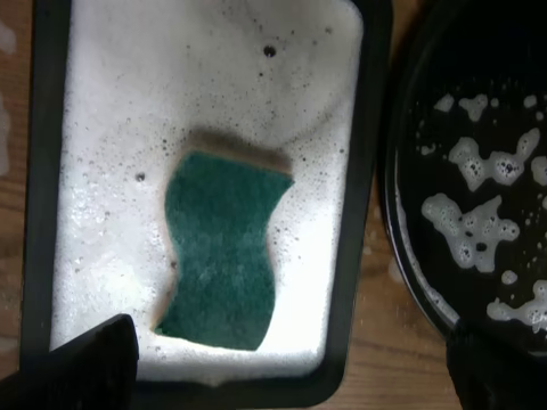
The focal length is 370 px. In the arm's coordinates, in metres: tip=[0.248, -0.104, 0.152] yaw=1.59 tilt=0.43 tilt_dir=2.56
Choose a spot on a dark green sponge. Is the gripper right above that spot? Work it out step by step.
Dark green sponge: pixel (223, 193)
Where the gripper would land: (235, 238)
Offset right in the picture ≈ -0.006 m
Offset up in the picture ≈ 0.028 m
Picture right, in the arm's axes = (cos(yaw), sin(yaw)) = (cos(1.59), sin(1.59)) = (-0.019, 1.000)
Picture up, in the arm's axes = (-sin(yaw), cos(yaw)) = (-1.000, -0.019)
Move = offset right × picture right + offset up × picture up = -0.006 × (-0.019, 1.000) + 0.028 × (-1.000, -0.019) = (-0.028, -0.007) m
Target = tip + move = (0.248, -0.104) + (-0.028, -0.007) = (0.220, -0.111) m
Distance to move = √((-0.028)² + (-0.007)²) = 0.029 m
Lined up (within 0.02 m)? 0.029 ≥ 0.02, so no
